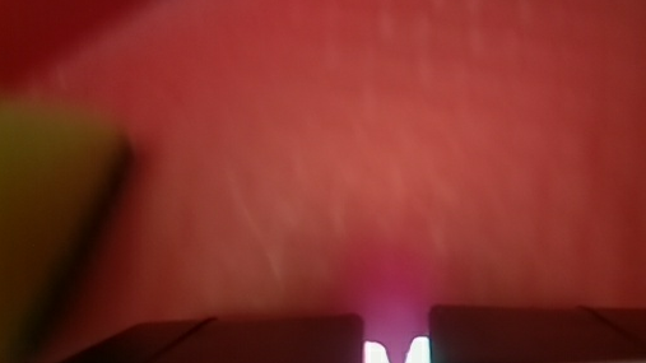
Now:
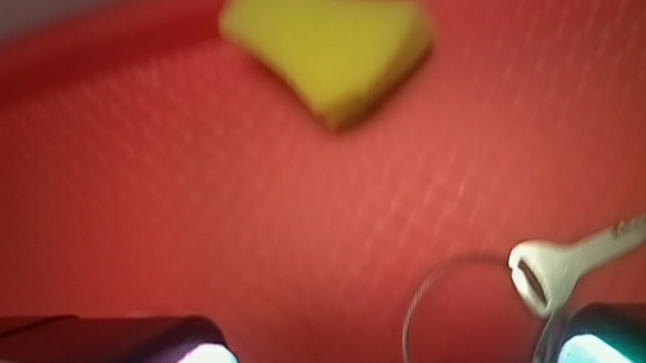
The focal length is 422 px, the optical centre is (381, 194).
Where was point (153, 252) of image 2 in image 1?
out of view
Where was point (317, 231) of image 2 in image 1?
out of view
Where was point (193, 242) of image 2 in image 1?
out of view
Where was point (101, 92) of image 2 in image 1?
out of view
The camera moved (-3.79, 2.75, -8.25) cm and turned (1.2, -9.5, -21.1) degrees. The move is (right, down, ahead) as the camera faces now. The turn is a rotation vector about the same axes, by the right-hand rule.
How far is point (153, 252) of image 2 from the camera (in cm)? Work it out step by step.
Same point in image 1: out of view, so can't triangulate
Depth ≈ 14.9 cm
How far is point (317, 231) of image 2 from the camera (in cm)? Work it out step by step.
Same point in image 1: out of view, so can't triangulate
Depth ≈ 14.8 cm
